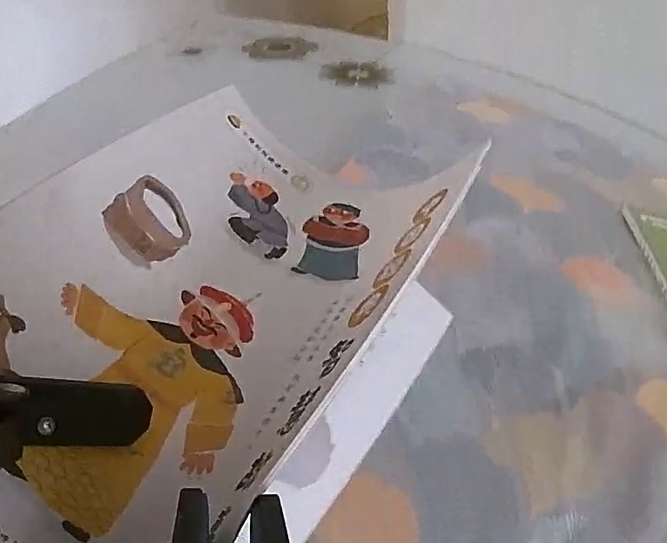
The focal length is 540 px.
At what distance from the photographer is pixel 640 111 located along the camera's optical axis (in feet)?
1.615

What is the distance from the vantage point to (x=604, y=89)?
502mm

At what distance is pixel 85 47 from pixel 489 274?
59.31 inches

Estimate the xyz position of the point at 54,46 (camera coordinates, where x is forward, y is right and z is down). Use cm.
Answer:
(127.6, -73.3, -67.2)

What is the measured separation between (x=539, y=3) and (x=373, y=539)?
0.528 metres

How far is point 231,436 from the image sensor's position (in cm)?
14.4

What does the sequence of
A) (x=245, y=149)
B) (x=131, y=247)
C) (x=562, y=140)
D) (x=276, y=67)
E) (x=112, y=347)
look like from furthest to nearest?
(x=276, y=67), (x=562, y=140), (x=245, y=149), (x=131, y=247), (x=112, y=347)

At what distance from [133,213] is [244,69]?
1.119 ft

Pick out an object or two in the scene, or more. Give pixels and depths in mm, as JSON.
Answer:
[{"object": "worktop", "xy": [563, 364], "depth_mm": 238}]

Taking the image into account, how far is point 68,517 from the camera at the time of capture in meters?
0.128

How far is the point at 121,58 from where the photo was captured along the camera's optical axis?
0.535m

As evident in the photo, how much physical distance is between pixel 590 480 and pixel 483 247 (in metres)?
0.141

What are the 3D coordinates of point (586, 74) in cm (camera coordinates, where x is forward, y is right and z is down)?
(50.4, 27.6, -21.6)

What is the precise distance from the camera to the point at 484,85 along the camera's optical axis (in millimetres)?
484

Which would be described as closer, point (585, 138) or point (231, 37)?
point (585, 138)

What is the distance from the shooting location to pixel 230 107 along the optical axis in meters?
0.252

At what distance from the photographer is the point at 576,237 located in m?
0.310

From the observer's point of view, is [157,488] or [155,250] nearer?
[157,488]
